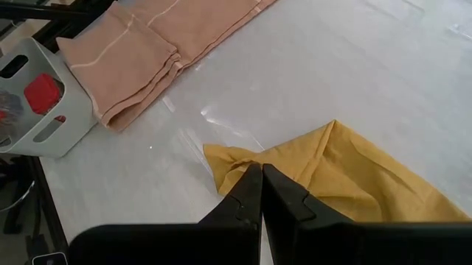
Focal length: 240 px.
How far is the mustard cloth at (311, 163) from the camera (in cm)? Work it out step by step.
True size ~ 27.4 cm
Opposite edges: (205, 144), (436, 187)
Size in pixels = sqrt((436 - 205)**2 + (187 - 144)**2) = 235 px
Distance = focal length * true size / size in pixels = 240 * 27.4 / 235 = 28.0 cm
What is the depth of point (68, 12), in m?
0.520
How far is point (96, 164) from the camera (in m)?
0.408
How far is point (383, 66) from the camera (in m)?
0.327
